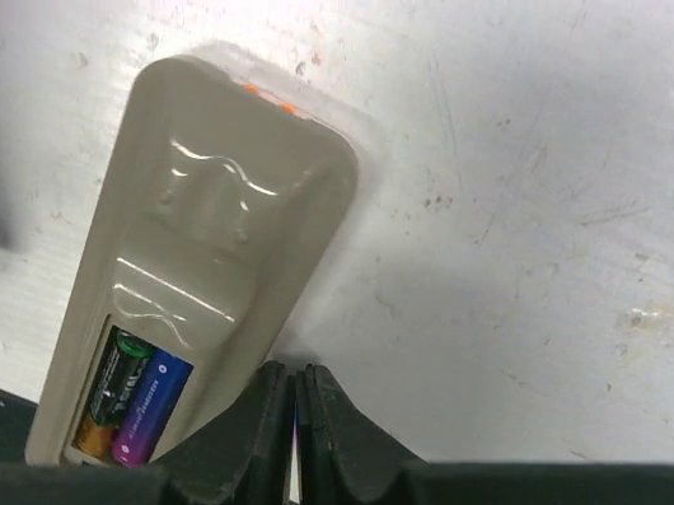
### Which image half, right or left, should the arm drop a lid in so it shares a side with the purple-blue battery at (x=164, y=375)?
Left.

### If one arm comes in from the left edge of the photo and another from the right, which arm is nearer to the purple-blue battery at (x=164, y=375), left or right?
Left.

